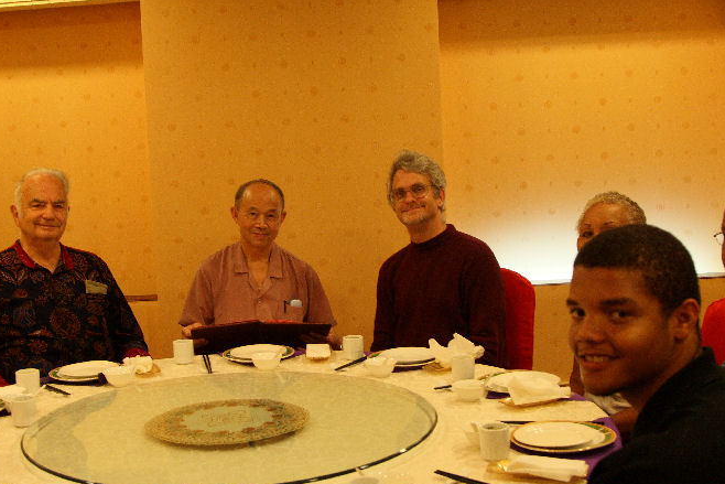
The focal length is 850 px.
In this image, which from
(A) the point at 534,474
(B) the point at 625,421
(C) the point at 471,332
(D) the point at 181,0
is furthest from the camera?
(D) the point at 181,0

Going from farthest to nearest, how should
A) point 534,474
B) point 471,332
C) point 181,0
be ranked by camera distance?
point 181,0, point 471,332, point 534,474

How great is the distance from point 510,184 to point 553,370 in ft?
3.64

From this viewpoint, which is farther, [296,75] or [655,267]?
[296,75]

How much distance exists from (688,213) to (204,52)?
298cm

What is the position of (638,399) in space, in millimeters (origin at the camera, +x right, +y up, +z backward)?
(455, -260, -1431)

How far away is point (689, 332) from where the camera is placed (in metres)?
1.39

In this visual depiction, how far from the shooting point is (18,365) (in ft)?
10.5

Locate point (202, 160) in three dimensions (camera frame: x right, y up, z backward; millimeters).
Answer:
(-904, 460, -4730)

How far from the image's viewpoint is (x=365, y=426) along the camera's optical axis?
2170 mm

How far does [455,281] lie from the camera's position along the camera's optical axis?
3303mm

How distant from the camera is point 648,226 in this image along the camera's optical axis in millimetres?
1431

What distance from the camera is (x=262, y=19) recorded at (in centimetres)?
468

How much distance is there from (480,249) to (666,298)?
1.94m

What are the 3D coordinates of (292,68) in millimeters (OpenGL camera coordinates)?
(-393, 970, -4713)

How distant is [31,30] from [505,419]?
164 inches

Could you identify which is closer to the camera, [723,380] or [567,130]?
[723,380]

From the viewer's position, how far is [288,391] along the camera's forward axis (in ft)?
8.34

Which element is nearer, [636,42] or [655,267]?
[655,267]

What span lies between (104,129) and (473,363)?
337 centimetres

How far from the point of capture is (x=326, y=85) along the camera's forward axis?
4709 mm

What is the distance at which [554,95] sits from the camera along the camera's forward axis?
505 cm

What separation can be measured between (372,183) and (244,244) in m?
1.12
